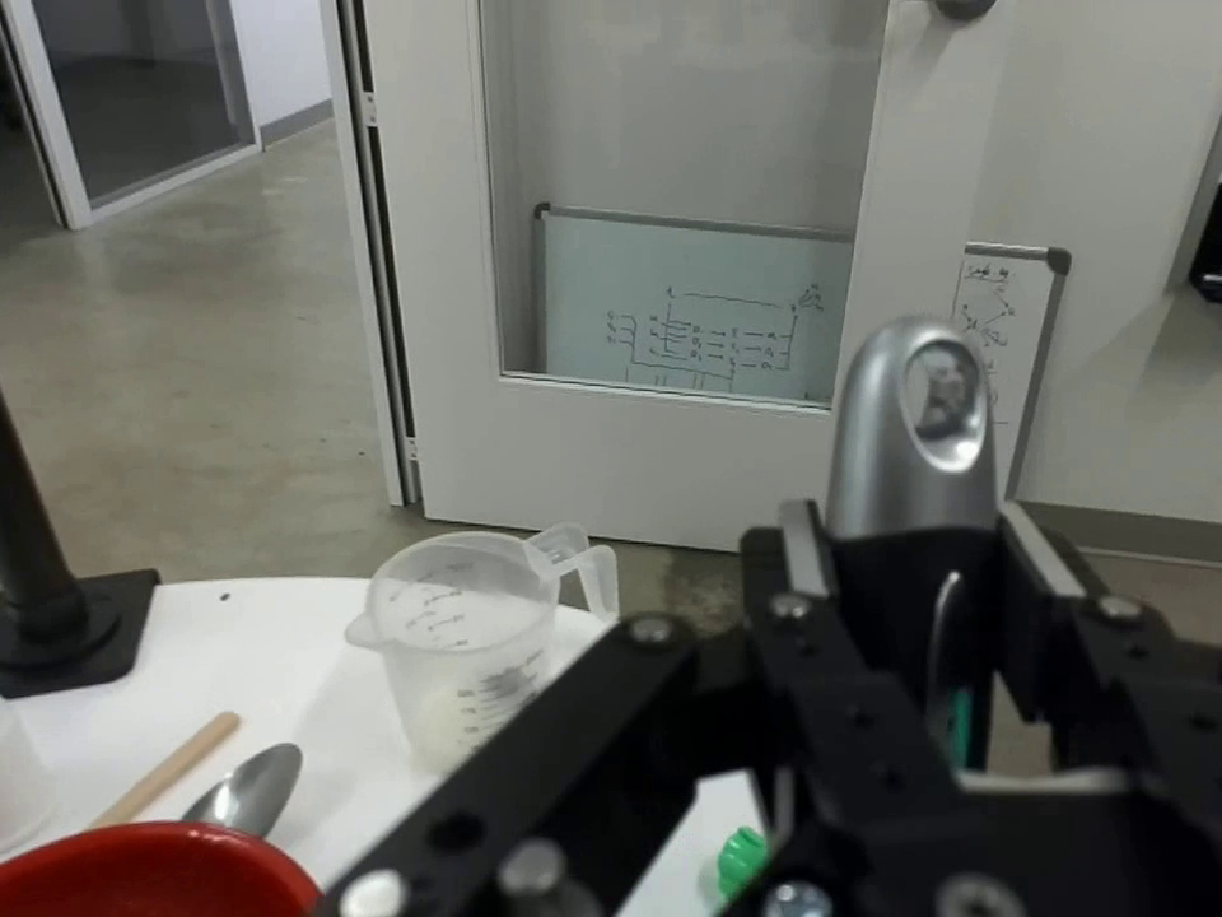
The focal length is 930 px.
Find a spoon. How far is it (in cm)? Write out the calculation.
Location: (245, 804)
Edges: (230, 772), (273, 825)
Size in the image = sqrt((273 - 230)**2 + (825 - 772)**2) = 68 px
Real size ~ 3.2 cm
Distance from the camera = focal length * real size / size in the image = 930 * 3.2 / 68 = 43.8 cm
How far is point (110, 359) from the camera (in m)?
2.48
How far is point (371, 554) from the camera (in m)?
1.79
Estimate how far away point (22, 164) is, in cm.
408.2
